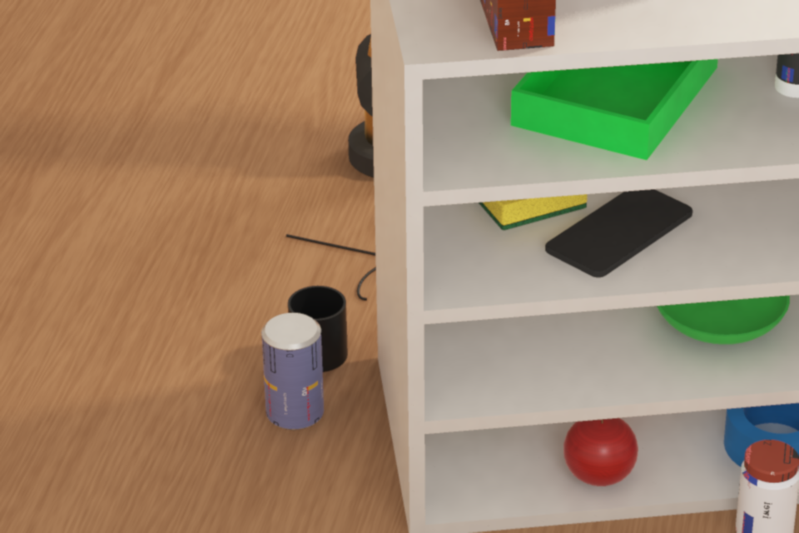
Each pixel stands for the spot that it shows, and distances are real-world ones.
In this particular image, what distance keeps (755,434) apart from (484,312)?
0.383m

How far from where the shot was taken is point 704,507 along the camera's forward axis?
8.271 ft

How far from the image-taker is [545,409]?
7.938 feet

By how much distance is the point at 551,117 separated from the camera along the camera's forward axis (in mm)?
2305

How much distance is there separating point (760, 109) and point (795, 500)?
0.416m

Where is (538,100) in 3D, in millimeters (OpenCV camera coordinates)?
(136, -163, 2301)

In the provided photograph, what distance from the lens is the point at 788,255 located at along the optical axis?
2.393 metres

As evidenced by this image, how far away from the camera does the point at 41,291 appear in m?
2.866

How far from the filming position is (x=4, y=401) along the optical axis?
8.831 ft

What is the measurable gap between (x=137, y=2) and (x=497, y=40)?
4.530 ft

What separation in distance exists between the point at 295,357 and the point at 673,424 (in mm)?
431

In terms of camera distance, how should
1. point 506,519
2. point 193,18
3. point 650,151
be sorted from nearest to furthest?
point 650,151, point 506,519, point 193,18

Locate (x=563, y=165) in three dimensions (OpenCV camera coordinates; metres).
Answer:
(0.159, -0.098, 2.275)

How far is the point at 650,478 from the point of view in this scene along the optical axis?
8.350ft

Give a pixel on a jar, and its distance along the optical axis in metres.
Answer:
(768, 488), 2.420 metres

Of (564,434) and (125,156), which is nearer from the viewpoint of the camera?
(564,434)

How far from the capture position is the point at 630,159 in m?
2.282

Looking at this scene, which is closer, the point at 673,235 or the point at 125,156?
the point at 673,235
